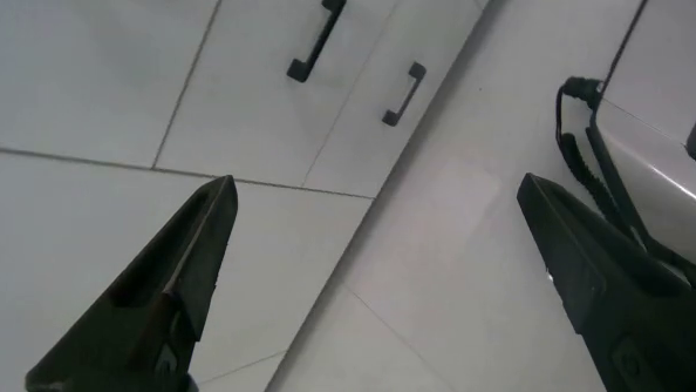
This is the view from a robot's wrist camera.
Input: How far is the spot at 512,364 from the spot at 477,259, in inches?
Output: Around 7.4 inches
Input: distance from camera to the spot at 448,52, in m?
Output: Around 0.618 metres
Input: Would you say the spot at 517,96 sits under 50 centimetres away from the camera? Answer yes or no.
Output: No
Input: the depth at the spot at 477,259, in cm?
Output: Around 71.1 centimetres
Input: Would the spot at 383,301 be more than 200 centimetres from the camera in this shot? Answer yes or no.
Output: No
